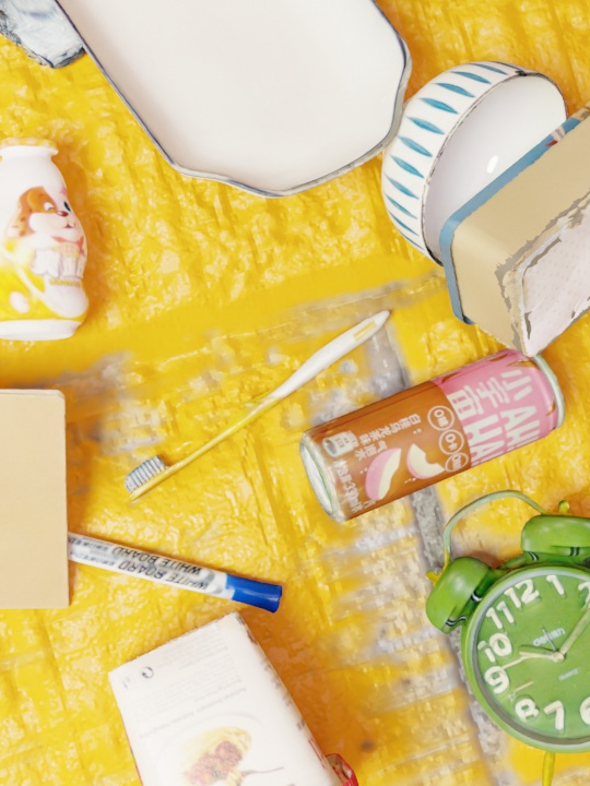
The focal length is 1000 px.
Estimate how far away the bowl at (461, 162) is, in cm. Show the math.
Edge pixels: (546, 75), (403, 237)
Physical size ≈ 12.4 cm
Apparent size = √((546 − 403)² + (237 − 75)²) = 216 px
Distance from the camera = focal length × physical size ÷ apparent size = 1000 × 12.4 ÷ 216 = 57.4 cm
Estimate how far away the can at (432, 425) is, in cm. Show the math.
Edge pixels: (309, 482), (556, 378)
Physical size ≈ 15.6 cm
Apparent size = √((556 − 309)² + (482 − 378)²) = 268 px
Distance from the camera = focal length × physical size ÷ apparent size = 1000 × 15.6 ÷ 268 = 58.2 cm
